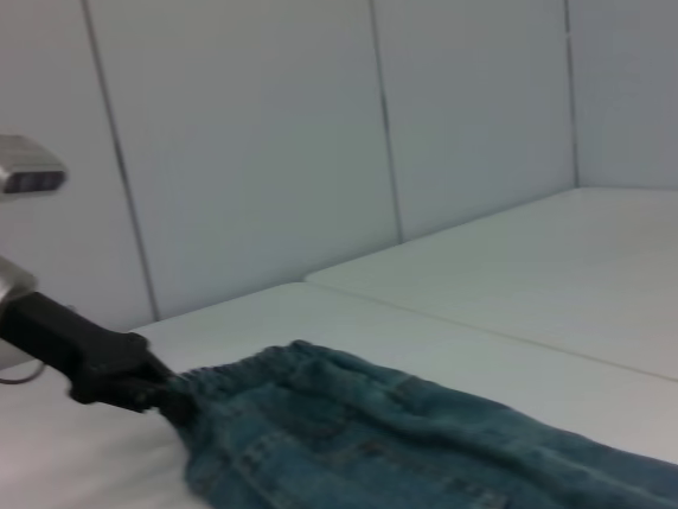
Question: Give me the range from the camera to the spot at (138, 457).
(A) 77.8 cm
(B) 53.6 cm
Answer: B

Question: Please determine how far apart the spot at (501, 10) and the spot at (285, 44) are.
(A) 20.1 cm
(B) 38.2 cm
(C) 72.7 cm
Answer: B

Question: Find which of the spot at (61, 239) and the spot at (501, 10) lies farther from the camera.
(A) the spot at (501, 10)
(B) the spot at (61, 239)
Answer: A

